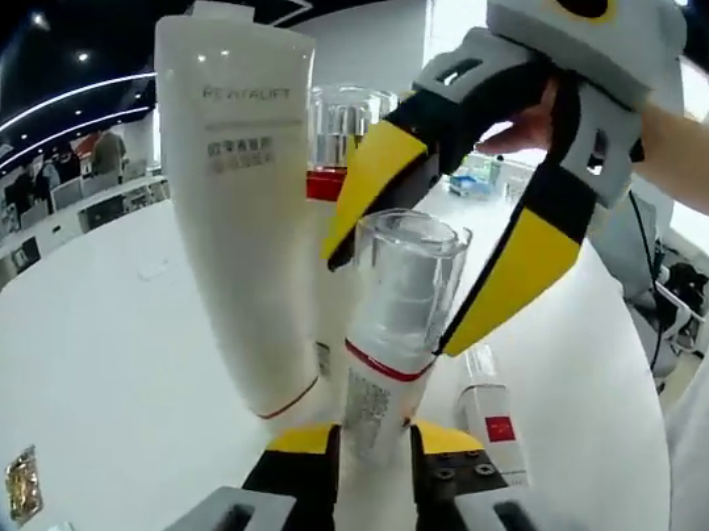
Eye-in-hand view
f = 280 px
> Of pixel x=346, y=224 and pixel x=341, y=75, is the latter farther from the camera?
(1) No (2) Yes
(2)
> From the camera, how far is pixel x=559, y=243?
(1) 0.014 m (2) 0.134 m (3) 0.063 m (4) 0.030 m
(3)
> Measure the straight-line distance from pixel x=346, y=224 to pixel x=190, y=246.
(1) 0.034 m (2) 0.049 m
(2)
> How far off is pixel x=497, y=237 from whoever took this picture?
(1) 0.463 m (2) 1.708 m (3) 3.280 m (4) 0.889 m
(1)
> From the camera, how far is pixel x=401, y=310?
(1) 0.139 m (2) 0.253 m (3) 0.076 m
(3)
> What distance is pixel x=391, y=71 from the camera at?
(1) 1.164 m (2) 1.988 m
(2)
